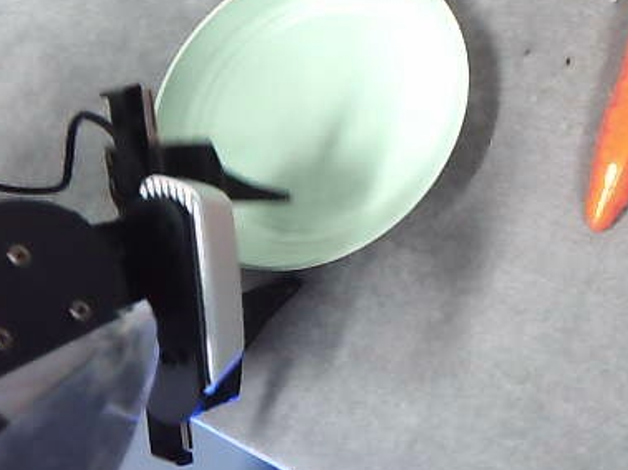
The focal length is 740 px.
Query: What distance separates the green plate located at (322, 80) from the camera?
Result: About 18.0 inches
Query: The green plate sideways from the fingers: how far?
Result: 2.3 inches left
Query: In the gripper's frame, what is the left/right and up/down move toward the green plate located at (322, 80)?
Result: 2.3 inches left, then 1.3 inches down
